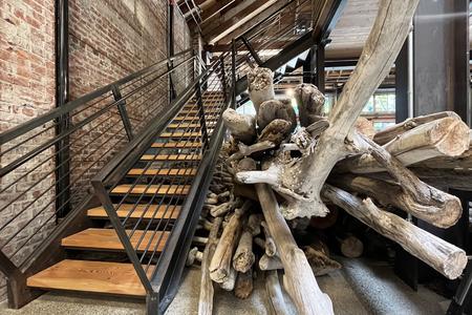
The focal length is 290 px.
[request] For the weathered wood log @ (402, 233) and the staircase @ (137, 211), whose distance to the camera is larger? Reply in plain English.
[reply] The staircase is further.
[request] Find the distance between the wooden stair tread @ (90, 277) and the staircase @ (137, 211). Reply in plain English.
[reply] Looks like 1.01 metres.
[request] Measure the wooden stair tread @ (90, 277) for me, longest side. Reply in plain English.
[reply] 1.25 metres, roughly.
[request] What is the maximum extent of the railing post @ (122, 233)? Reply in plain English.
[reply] Approximately 0.98 metres.
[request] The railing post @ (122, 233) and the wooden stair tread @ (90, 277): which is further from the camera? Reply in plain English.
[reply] The wooden stair tread sits farther back.
